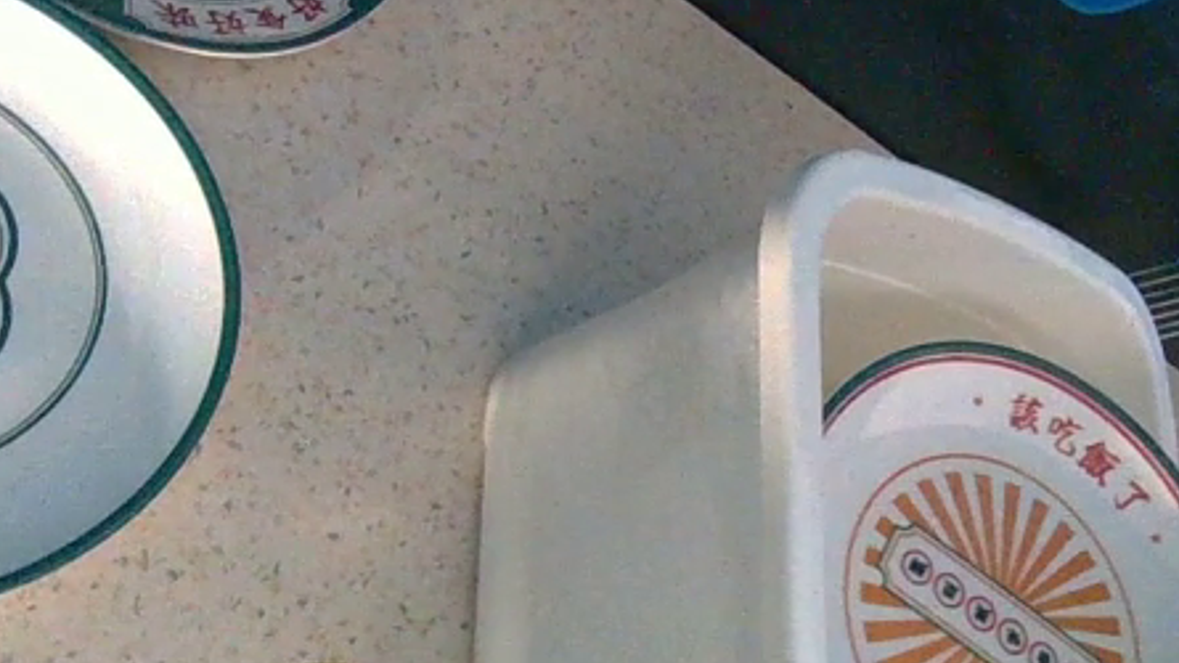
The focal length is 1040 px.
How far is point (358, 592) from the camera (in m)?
0.349
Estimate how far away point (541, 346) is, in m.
0.376
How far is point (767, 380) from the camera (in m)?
0.255
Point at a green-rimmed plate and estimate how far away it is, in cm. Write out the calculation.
Location: (56, 282)
Endpoints: (54, 11), (54, 566)
Size in the image = 566 - 11 = 555 px
Actual size: about 15.9 cm
Depth = focal length * actual size / size in the image = 1040 * 15.9 / 555 = 29.8 cm
